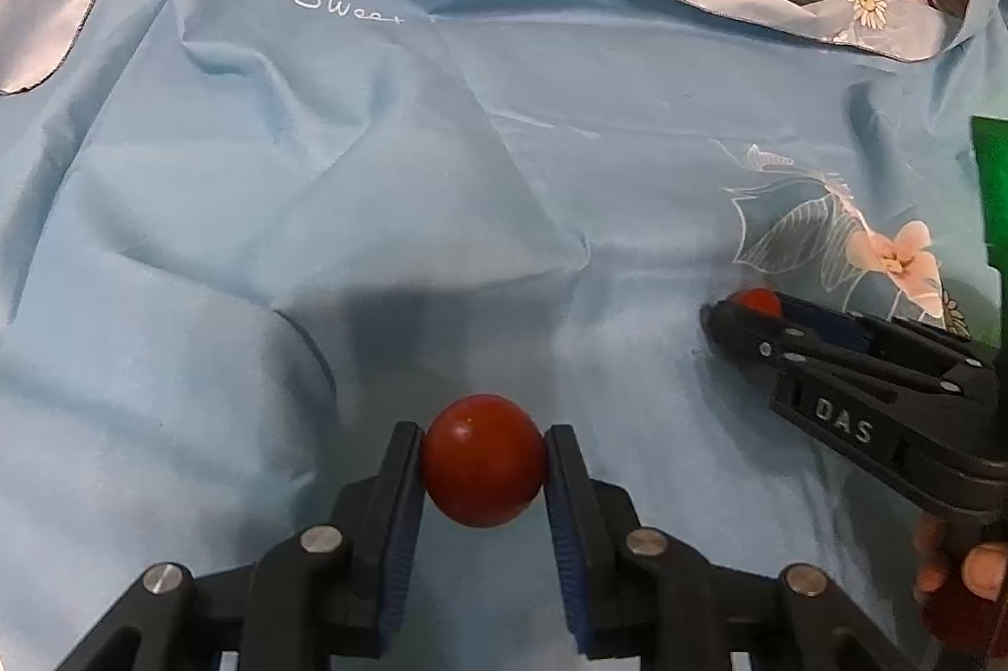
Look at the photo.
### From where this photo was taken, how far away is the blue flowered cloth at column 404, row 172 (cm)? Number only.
18.8

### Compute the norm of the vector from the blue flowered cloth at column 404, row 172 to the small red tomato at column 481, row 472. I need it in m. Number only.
0.118

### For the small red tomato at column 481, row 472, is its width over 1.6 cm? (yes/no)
yes

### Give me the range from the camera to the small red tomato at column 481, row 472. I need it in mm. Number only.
110

